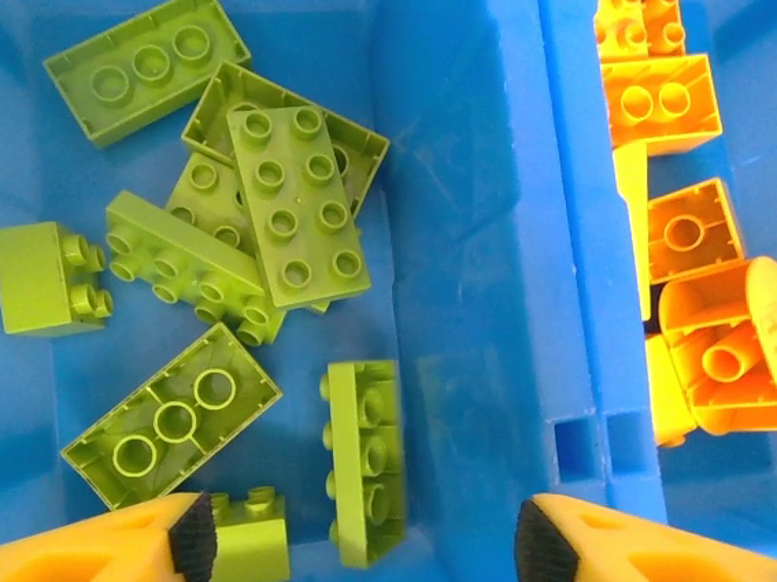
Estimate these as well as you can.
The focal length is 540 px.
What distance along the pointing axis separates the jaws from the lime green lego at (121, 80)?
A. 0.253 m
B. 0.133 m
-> B
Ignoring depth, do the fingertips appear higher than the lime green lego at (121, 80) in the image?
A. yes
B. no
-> B
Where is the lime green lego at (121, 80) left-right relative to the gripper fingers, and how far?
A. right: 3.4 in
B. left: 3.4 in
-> B
